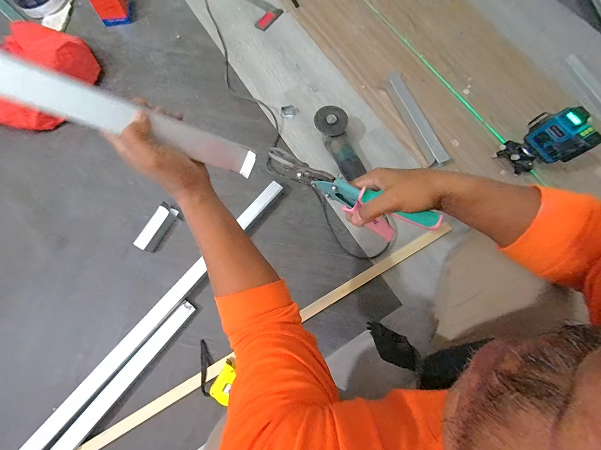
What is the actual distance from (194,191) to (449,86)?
36.81 inches

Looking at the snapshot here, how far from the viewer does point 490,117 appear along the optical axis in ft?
2.846

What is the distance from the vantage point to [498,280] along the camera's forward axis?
1.310 ft

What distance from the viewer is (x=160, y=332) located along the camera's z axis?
2.263 ft

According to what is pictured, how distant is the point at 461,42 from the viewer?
0.923 m

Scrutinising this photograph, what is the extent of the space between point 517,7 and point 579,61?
298 mm

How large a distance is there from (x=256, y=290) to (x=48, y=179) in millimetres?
813

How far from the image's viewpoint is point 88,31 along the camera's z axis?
3.184ft

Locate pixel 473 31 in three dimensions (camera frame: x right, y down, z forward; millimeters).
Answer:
(581, -650, 925)

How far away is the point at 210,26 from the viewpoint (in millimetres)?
982

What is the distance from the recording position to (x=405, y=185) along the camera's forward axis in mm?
332

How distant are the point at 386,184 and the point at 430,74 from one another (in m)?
0.803

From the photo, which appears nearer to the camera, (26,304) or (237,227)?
(237,227)

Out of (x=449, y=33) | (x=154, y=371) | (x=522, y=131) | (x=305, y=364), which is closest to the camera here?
(x=305, y=364)

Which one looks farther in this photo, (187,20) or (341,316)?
(187,20)

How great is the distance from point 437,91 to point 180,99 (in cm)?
83.0

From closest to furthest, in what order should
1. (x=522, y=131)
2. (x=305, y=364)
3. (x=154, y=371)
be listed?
(x=305, y=364), (x=154, y=371), (x=522, y=131)

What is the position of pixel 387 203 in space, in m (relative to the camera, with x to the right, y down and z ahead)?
(0.105, -0.026, 0.330)

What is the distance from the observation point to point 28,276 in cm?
70.1

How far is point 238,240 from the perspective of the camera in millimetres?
386

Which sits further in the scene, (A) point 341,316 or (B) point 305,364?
(A) point 341,316

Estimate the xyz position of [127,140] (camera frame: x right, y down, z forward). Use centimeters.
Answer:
(-18.6, -9.1, 29.5)

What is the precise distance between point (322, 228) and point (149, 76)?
30.36 inches
